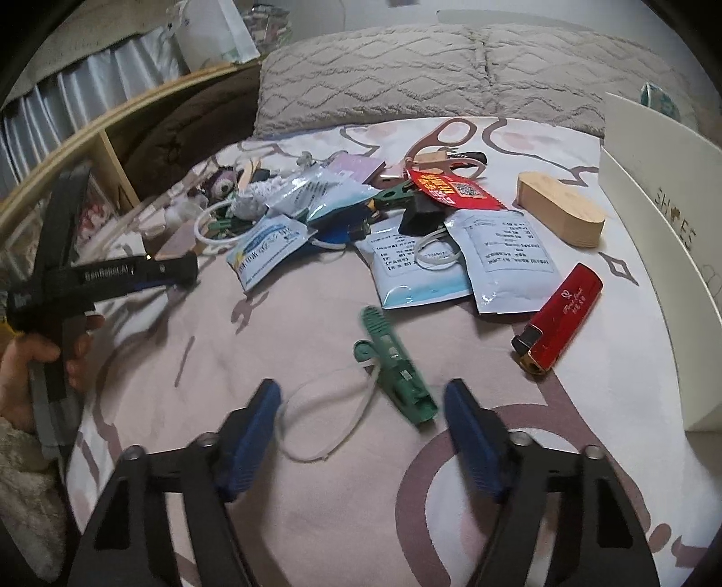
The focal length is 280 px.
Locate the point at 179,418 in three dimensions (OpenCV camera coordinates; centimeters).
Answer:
(-10.4, 6.1, 12.4)

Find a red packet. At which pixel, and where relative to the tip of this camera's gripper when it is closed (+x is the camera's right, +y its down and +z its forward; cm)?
[451,190], offset (6.6, -12.9, 6.3)

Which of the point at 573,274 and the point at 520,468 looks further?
the point at 573,274

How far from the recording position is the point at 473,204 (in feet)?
0.599

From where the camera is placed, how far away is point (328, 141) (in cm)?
43.3

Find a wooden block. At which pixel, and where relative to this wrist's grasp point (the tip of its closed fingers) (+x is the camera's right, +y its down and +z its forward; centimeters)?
(560, 212), offset (13.9, -10.7, 2.5)

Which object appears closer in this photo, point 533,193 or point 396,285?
point 396,285

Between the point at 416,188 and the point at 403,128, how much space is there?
256 millimetres

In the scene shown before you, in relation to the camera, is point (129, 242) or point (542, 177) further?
point (129, 242)

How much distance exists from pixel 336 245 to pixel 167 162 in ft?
2.042

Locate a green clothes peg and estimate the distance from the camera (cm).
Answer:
(397, 375), 11.0 cm

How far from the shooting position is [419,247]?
0.553 ft

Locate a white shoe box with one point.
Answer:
[654,217]

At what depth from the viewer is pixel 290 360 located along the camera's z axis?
14.1cm

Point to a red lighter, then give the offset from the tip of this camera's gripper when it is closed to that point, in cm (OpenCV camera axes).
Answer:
(562,316), offset (9.7, -3.4, -1.7)

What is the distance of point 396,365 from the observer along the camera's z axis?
112 millimetres

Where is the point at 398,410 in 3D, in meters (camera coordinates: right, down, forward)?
(0.015, 0.042, 0.112)

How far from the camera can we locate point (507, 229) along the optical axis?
15.8 cm

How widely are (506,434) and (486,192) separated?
0.651 ft

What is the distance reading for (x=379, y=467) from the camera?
0.096 m

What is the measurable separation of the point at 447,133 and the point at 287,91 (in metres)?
0.544

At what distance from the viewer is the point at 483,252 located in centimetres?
14.5
